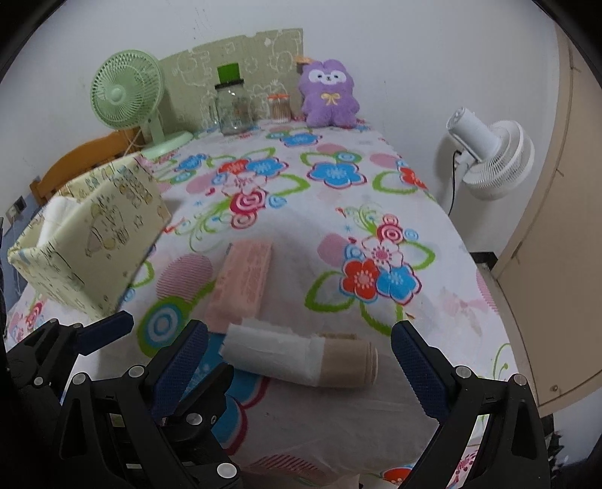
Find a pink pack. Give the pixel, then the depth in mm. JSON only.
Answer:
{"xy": [241, 282], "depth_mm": 173}

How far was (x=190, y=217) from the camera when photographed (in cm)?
25.8

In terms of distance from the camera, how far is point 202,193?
29.7cm

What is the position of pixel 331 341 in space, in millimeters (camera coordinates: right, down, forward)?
(20, 51, 133)

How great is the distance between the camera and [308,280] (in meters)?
0.18

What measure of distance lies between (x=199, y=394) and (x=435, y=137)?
2.770 ft

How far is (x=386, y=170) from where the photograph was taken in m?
0.31

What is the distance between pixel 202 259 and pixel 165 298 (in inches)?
2.03

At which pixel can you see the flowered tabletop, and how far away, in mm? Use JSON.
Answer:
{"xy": [339, 233], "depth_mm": 216}

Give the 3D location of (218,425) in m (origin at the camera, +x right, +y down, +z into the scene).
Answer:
(-0.049, 0.102, 0.107)

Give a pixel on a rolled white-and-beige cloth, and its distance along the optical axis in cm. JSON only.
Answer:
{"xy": [301, 357], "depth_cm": 12.5}

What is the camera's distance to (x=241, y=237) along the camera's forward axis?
0.22m

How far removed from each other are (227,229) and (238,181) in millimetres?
107

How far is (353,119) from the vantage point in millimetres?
463

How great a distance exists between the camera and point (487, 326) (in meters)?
0.13

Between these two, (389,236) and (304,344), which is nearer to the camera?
(304,344)

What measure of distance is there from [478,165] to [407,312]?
612 mm

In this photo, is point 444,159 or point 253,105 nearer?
point 253,105

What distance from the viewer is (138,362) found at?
135mm

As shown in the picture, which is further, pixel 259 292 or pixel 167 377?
pixel 259 292
